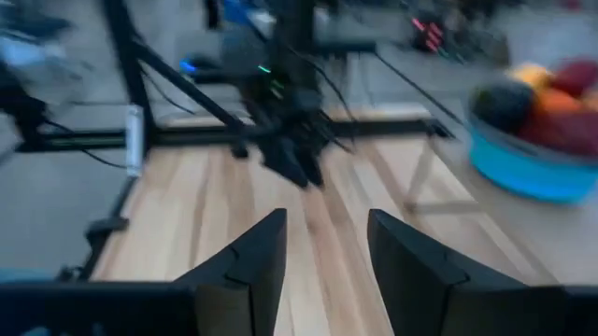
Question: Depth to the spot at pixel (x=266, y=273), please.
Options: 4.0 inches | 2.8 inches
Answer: 2.8 inches

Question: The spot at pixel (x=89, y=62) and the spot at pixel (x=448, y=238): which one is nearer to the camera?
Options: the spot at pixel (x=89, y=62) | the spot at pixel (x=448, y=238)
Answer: the spot at pixel (x=448, y=238)

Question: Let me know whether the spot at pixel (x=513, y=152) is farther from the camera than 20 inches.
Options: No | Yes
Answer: No

